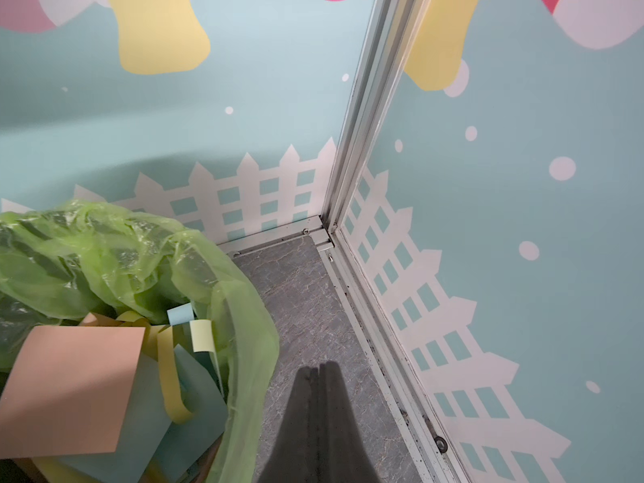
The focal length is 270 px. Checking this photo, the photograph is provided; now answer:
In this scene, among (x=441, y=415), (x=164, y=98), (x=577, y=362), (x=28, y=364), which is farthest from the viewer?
(x=441, y=415)

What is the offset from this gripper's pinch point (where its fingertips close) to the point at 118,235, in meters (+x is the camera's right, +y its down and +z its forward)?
(-0.132, -0.052, 0.078)

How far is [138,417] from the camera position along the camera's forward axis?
0.21 m

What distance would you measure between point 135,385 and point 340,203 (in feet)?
1.19

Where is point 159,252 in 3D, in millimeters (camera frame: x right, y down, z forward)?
(-100, 6, 166)

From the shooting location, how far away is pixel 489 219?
25.0 centimetres

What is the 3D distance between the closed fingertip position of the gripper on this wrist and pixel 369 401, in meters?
0.32

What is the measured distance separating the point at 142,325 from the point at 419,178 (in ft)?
1.04

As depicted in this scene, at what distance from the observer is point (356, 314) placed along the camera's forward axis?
0.45 m

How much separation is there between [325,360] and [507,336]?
224mm

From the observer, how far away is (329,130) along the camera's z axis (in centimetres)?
36.7

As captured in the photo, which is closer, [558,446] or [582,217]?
[582,217]

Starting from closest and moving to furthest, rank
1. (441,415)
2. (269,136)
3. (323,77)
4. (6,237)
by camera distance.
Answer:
1. (6,237)
2. (323,77)
3. (269,136)
4. (441,415)

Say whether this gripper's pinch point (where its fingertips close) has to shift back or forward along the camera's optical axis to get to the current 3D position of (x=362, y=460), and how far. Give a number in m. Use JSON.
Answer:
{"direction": "back", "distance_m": 0.036}

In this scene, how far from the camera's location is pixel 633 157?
15.9 cm

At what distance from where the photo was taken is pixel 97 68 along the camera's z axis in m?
0.21

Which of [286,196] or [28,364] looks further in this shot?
[286,196]

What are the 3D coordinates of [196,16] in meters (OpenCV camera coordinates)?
(-0.101, -0.167, 0.209)

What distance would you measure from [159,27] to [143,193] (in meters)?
0.18

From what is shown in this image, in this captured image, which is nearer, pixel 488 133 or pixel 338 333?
pixel 488 133

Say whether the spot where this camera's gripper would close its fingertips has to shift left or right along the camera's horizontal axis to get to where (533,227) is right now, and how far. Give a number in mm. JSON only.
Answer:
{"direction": "right", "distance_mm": 170}

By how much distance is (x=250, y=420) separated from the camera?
0.475ft

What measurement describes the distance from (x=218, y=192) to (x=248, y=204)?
0.06 meters

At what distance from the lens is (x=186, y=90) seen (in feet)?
0.82

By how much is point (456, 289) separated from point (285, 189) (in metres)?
0.27

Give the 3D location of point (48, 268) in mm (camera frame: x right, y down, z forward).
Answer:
(-184, 17, 178)

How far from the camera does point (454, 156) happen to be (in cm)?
26.6
